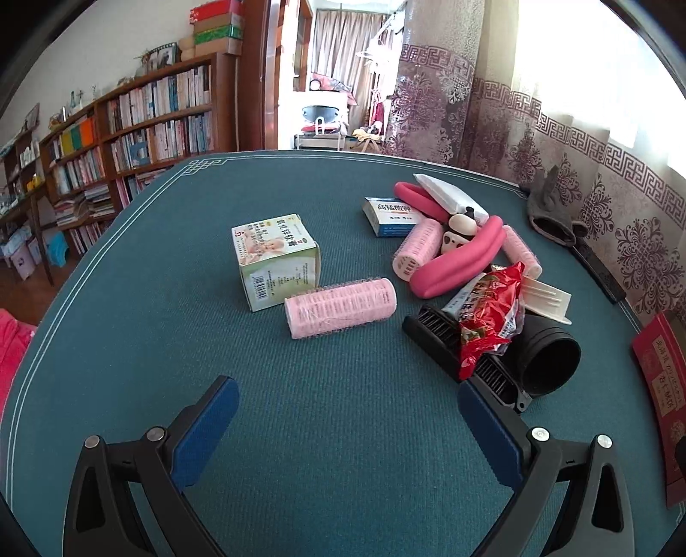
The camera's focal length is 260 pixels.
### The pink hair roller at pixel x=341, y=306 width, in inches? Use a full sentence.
The span of the pink hair roller at pixel x=341, y=306 from edge to edge is 1.1 inches.

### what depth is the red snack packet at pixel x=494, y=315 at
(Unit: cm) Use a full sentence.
The red snack packet at pixel x=494, y=315 appears at a camera distance of 14.5 centimeters.

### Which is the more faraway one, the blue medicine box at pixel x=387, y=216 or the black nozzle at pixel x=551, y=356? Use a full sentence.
In terms of distance to the camera, between the blue medicine box at pixel x=387, y=216 and the black nozzle at pixel x=551, y=356 the larger belongs to the blue medicine box.

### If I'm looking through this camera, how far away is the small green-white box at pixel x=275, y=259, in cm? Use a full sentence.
The camera sees the small green-white box at pixel x=275, y=259 at a depth of 15.6 centimeters.

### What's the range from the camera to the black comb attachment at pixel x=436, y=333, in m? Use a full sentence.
The black comb attachment at pixel x=436, y=333 is at a depth of 0.168 meters.

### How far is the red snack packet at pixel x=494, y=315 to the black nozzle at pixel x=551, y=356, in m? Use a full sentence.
The 3D distance between the red snack packet at pixel x=494, y=315 and the black nozzle at pixel x=551, y=356 comes to 0.063 meters.

